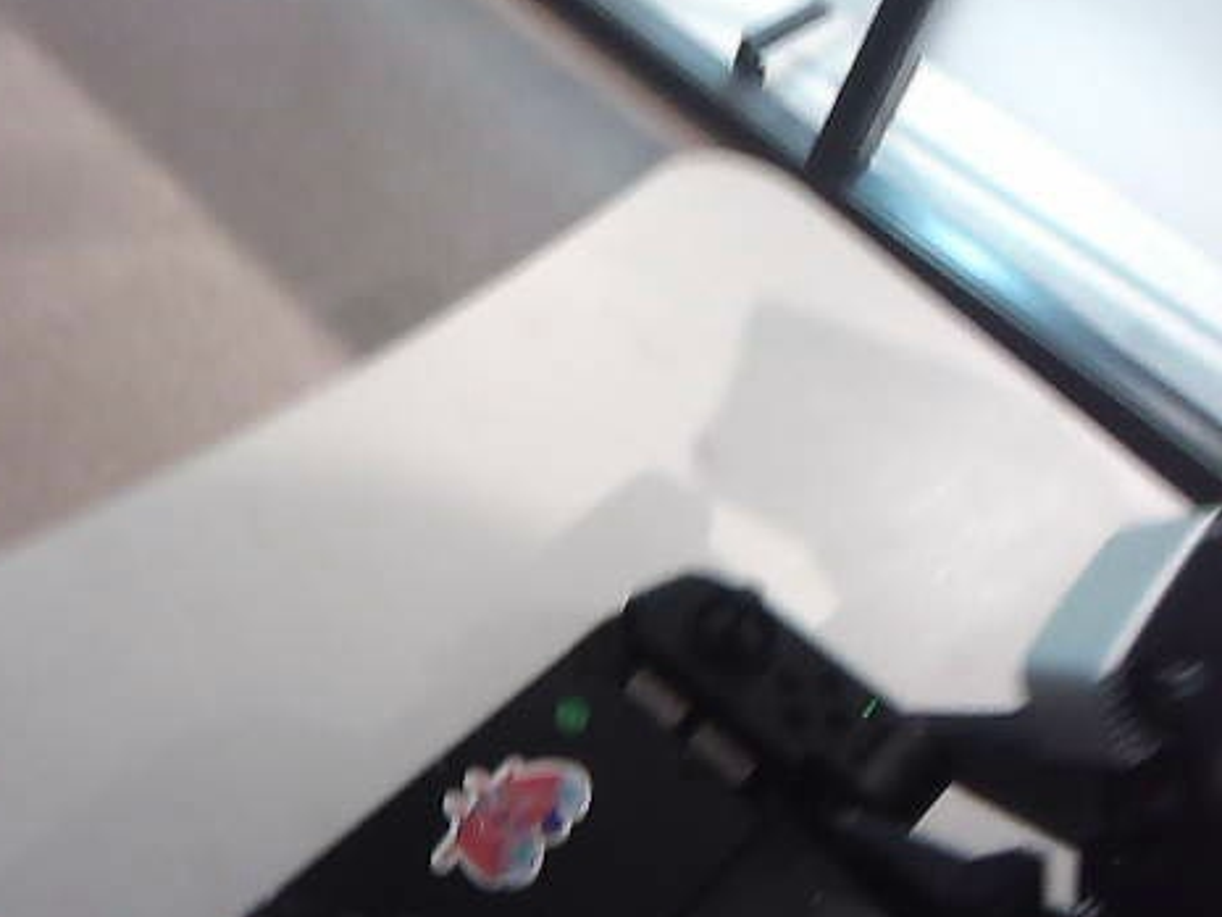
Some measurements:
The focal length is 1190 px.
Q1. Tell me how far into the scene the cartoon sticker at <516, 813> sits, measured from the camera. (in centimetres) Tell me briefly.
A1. About 34.4 cm.

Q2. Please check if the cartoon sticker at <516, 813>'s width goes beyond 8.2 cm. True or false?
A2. false

